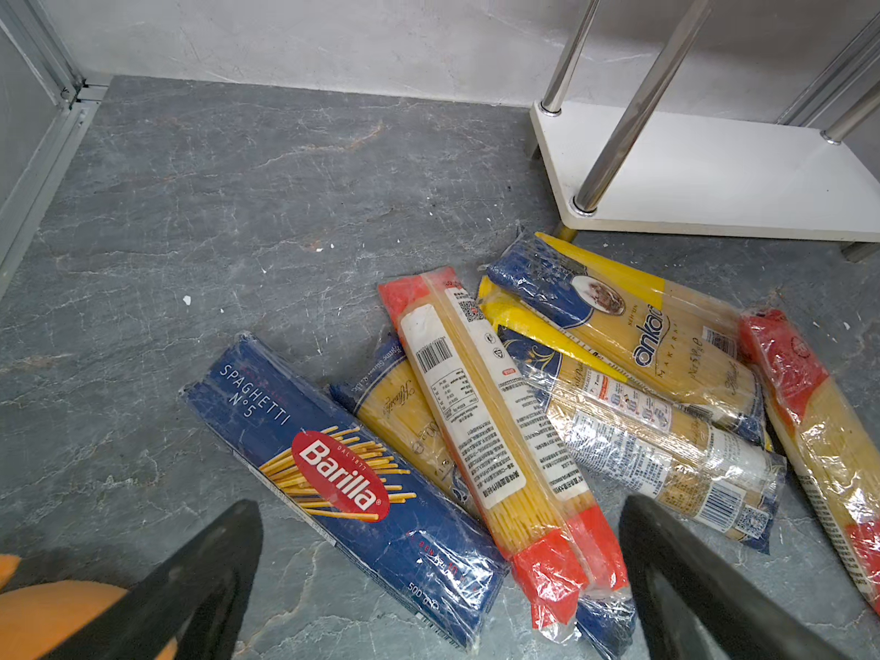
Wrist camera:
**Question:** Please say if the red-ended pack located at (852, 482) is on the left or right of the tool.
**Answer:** right

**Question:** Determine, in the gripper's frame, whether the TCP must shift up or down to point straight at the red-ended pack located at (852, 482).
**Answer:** down

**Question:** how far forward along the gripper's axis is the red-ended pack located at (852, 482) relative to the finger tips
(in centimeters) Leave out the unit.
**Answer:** 16.2

